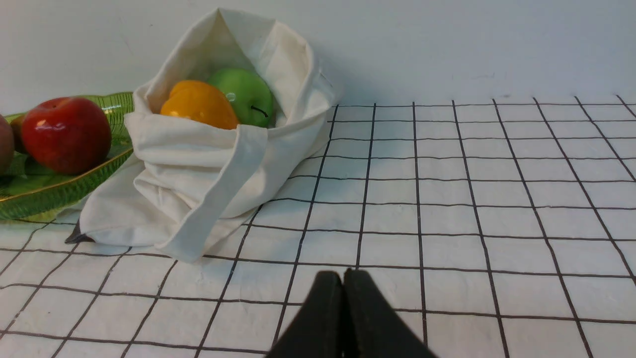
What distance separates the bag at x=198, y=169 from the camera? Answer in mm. About 377 millimeters from the camera.
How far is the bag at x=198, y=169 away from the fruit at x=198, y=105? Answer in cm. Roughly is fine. That's roughly 6 centimeters.
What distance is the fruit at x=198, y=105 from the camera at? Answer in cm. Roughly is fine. 39 centimeters, roughly.
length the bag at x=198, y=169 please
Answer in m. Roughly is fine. About 0.25 meters, I think.
